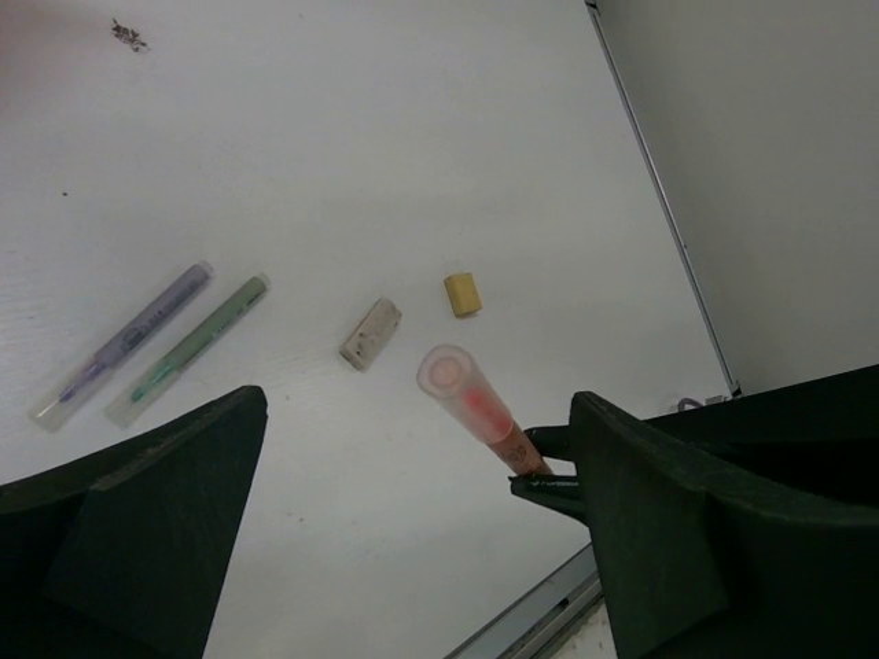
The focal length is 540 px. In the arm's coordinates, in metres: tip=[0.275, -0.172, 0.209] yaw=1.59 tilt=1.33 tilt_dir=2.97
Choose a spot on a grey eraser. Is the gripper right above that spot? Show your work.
Grey eraser: pixel (377, 328)
Going straight down, the gripper lands at: (414, 398)
Gap right in the image ≈ 0.093 m, after correcting for the viewing angle (in raw pixels, the point is left of the landing spot)
Gap up in the image ≈ 0.104 m
Image right, in the arm's axes = (cos(yaw), sin(yaw)) = (cos(1.59), sin(1.59)) = (-0.019, 1.000)
Image up, in the arm's axes = (-sin(yaw), cos(yaw)) = (-1.000, -0.019)
Move = gap right × image right + gap up × image up = 0.093 × (-0.019, 1.000) + 0.104 × (-1.000, -0.019) = (-0.106, 0.091) m
New position = tip + move = (0.275, -0.172) + (-0.106, 0.091) = (0.169, -0.081) m
Distance to move = √((-0.106)² + 0.091²) = 0.140 m
Lined up (within 0.02 m)? 0.140 ≥ 0.02, so no
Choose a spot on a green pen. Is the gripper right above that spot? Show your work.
Green pen: pixel (154, 383)
Going straight down, the gripper lands at: (414, 398)
Gap right in the image ≈ -0.035 m
Gap up in the image ≈ 0.043 m
Image right, in the arm's axes = (cos(yaw), sin(yaw)) = (cos(1.59), sin(1.59)) = (-0.019, 1.000)
Image up, in the arm's axes = (-sin(yaw), cos(yaw)) = (-1.000, -0.019)
Move = gap right × image right + gap up × image up = -0.035 × (-0.019, 1.000) + 0.043 × (-1.000, -0.019) = (-0.042, -0.036) m
New position = tip + move = (0.275, -0.172) + (-0.042, -0.036) = (0.233, -0.208) m
Distance to move = √((-0.042)² + (-0.036)²) = 0.055 m
Lined up (within 0.02 m)? 0.055 ≥ 0.02, so no
